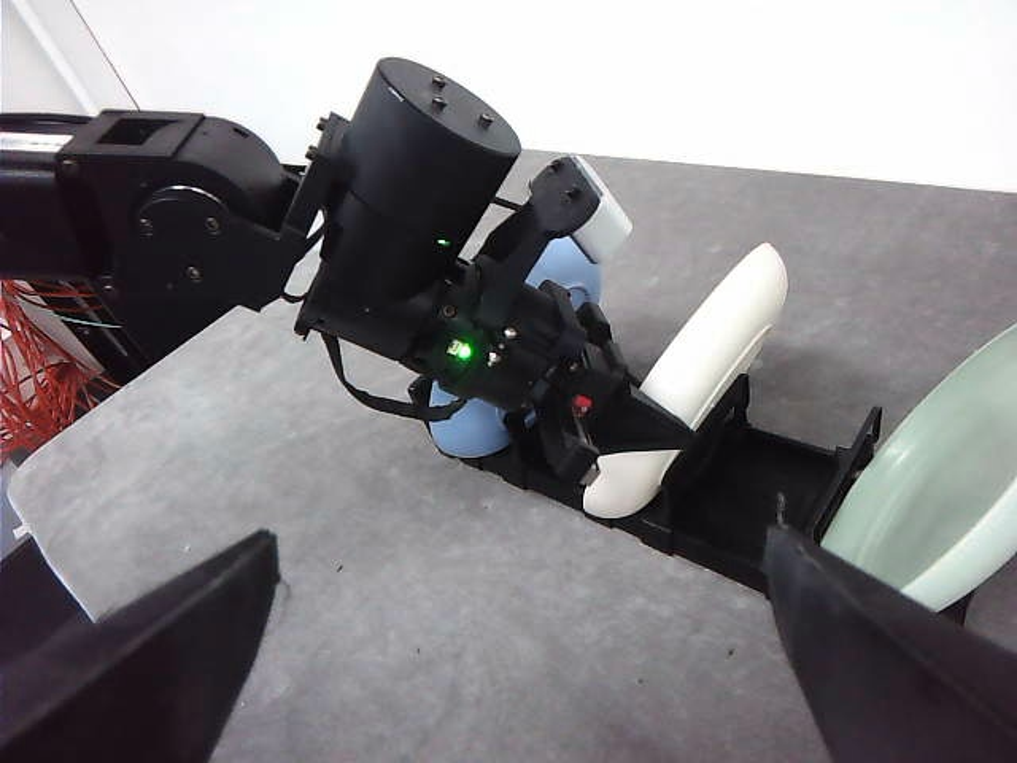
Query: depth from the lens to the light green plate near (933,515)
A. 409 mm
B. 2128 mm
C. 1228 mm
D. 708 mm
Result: A
